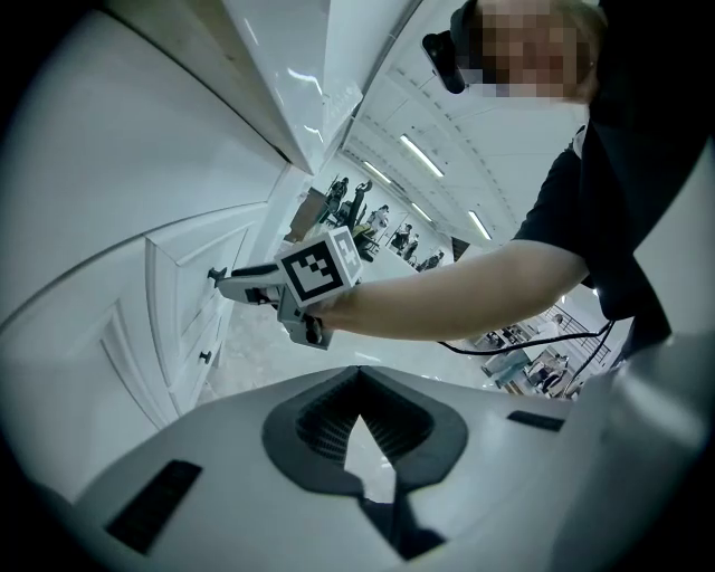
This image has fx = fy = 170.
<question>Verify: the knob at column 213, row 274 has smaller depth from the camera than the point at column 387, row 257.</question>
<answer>yes</answer>
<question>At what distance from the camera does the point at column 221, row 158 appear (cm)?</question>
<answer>9.6 cm</answer>
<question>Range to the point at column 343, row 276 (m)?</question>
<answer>0.176 m</answer>
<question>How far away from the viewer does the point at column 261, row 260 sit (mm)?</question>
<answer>848 mm</answer>
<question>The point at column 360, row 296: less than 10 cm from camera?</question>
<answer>no</answer>
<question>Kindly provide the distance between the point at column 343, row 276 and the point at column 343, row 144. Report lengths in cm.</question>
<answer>609.0 cm</answer>
